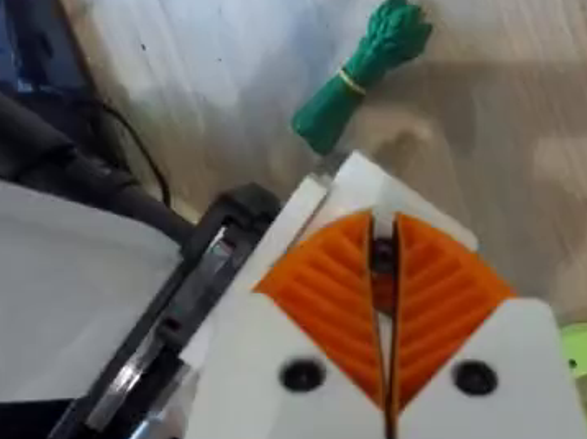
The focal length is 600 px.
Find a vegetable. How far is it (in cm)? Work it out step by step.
Position in the image: (364, 61)
Opposite edges: (300, 137), (420, 7)
Apparent size = √((420 − 300)² + (137 − 7)²) = 177 px
Real size ≈ 9.8 cm
Distance from the camera = focal length × real size ÷ apparent size = 600 × 9.8 ÷ 177 = 33.2 cm
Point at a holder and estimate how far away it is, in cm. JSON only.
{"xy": [191, 295], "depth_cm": 18.5}
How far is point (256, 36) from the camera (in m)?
0.36
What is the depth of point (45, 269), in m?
0.15
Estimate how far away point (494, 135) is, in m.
0.36
